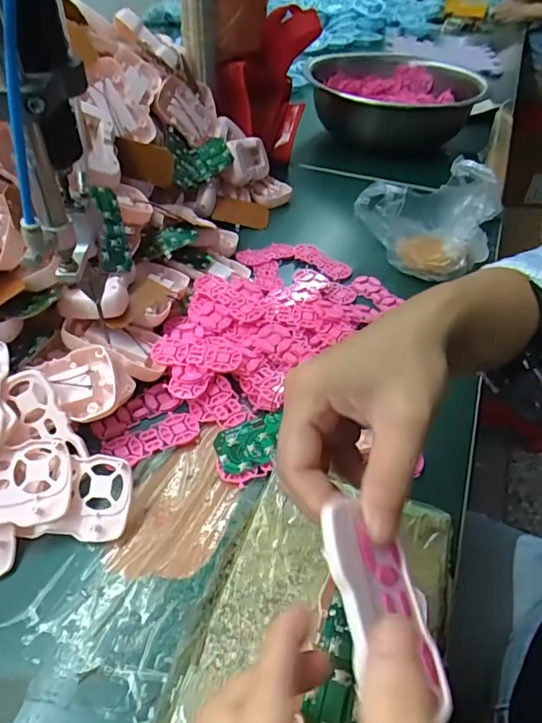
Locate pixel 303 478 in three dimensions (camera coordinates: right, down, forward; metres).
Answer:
(0.015, 0.053, 0.222)

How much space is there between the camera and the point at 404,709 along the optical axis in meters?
0.14

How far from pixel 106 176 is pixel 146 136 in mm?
91

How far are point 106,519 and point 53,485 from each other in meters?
0.04

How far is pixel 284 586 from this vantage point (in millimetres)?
282

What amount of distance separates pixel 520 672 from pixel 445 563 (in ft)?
0.33

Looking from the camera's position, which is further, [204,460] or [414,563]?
[204,460]

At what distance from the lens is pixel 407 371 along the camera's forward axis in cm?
22.0

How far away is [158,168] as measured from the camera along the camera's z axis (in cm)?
50.7

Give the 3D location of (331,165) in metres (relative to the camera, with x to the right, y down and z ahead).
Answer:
(0.095, -0.306, 0.766)

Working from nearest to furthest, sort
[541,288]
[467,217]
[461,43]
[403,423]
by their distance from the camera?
[403,423]
[541,288]
[467,217]
[461,43]

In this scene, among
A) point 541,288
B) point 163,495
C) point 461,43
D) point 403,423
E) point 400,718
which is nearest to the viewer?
point 400,718

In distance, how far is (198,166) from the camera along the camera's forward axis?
589 mm

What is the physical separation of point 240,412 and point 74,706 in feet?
0.70

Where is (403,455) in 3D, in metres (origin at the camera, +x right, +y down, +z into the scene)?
(0.057, 0.041, 0.212)

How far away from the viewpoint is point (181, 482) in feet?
1.18

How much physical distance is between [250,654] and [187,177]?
0.49m

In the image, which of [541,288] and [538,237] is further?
[538,237]

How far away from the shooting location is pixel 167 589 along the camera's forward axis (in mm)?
303

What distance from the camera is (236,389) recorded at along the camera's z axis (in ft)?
1.37

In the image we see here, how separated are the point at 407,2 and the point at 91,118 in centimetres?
180.7

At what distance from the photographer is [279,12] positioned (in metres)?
0.63

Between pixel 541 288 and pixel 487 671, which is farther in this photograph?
pixel 487 671
